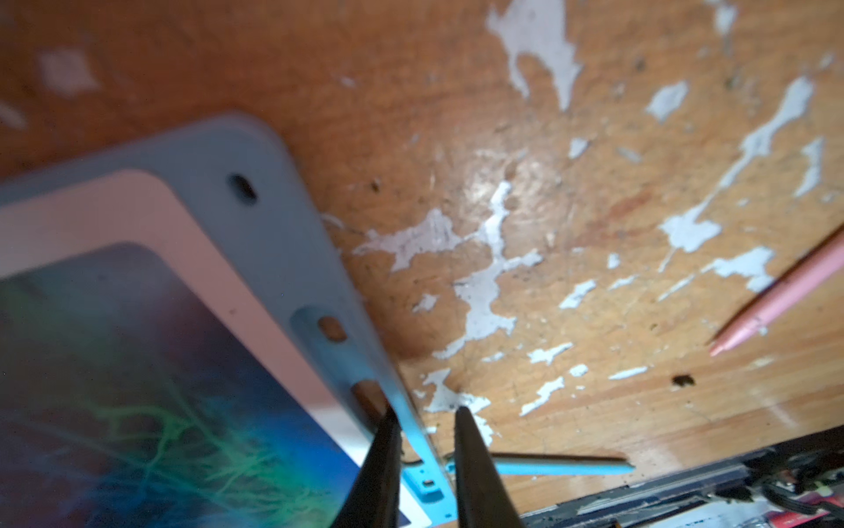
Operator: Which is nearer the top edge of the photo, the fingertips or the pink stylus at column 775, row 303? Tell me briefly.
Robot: The pink stylus at column 775, row 303 is closer to the top edge than the fingertips.
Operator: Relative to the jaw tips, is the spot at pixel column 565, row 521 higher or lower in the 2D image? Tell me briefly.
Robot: The spot at pixel column 565, row 521 is lower in the 2D image.
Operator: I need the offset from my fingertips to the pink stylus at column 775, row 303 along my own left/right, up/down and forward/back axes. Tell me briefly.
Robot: Travel 107 mm right, 35 mm up and 12 mm forward.
